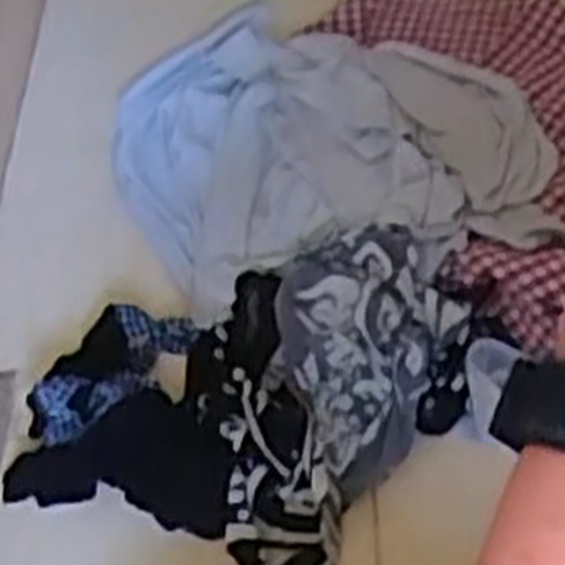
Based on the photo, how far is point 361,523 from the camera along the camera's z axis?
77.2 centimetres

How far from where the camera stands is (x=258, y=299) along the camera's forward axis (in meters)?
0.869

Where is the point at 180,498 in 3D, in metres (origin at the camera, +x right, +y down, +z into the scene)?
(-0.063, 0.133, 0.784)

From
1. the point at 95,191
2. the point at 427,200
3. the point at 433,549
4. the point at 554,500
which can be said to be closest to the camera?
the point at 554,500

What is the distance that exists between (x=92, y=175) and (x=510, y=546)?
2.878 ft

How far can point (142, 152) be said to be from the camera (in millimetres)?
1020

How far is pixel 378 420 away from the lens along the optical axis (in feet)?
2.602

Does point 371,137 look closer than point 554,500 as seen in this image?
No

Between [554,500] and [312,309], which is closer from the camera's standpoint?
[554,500]

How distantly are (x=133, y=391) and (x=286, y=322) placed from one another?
0.110 m

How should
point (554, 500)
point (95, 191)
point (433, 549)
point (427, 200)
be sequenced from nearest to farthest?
point (554, 500) → point (433, 549) → point (427, 200) → point (95, 191)

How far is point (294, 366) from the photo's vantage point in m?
0.819

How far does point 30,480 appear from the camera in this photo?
2.726ft

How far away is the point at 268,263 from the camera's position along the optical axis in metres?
0.903

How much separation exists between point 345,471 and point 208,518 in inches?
3.50

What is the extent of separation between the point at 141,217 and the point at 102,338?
0.459 feet

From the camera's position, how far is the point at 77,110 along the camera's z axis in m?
1.121

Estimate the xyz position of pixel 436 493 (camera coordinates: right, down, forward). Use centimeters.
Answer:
(9.7, 13.1, 78.2)

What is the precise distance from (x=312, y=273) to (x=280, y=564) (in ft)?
0.633

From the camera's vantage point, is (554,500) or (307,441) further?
(307,441)

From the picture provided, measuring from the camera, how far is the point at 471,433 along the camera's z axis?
2.617ft

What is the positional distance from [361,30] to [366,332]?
1.291 feet

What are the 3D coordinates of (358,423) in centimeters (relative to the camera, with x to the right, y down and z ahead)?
(4.9, 9.0, 79.9)
